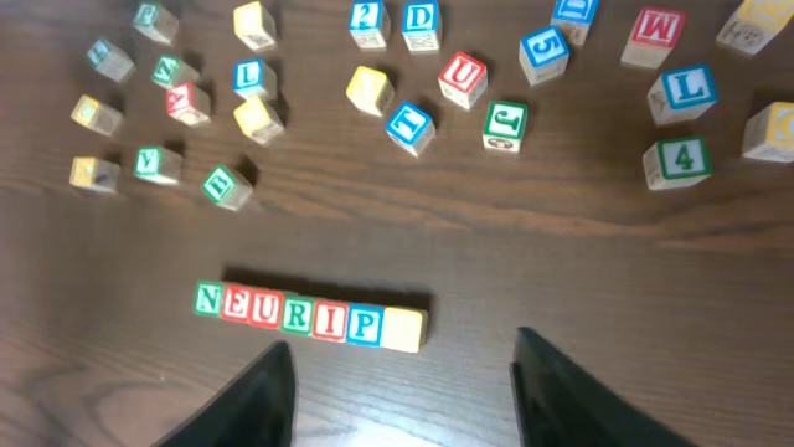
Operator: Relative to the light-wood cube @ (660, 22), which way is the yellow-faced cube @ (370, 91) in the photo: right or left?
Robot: left
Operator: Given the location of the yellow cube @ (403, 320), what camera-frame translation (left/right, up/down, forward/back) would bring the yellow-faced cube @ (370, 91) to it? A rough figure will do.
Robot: 1 inch right; 8 inches down; 2 inches back
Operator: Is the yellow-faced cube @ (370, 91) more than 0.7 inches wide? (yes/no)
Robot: yes
